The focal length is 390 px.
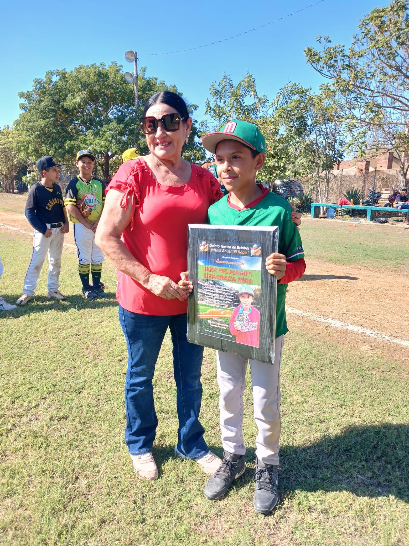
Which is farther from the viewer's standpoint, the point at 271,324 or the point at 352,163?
the point at 352,163

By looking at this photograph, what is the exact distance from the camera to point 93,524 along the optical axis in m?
2.11

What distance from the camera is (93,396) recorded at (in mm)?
3406

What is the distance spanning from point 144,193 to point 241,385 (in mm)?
1239

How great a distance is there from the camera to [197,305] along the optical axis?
2.18 meters

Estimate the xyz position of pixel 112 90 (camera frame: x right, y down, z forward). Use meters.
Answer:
(-6.17, -12.22, 26.47)

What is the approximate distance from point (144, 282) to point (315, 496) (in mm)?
1602

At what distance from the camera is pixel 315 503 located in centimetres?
226

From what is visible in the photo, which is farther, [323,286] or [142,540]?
[323,286]

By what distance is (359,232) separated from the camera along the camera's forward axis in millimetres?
15125

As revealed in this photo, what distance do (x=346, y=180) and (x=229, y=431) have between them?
1063 inches

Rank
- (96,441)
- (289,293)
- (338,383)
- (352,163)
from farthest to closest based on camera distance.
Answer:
1. (352,163)
2. (289,293)
3. (338,383)
4. (96,441)

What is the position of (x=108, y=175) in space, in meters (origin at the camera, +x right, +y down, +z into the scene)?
(-7.05, -7.10, 28.83)

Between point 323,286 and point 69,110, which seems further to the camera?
point 69,110

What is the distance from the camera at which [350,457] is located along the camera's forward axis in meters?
2.62

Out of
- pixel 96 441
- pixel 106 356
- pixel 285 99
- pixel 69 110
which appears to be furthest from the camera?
pixel 69 110

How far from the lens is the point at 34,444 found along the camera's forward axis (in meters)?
2.77

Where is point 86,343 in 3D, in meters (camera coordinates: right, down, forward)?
(-1.37, 0.82, 4.56)

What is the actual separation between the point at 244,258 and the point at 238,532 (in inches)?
56.7

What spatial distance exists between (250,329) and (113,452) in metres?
1.43

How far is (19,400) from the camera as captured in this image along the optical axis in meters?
3.34

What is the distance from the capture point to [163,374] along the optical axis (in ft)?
12.6

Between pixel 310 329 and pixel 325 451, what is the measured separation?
7.72 ft
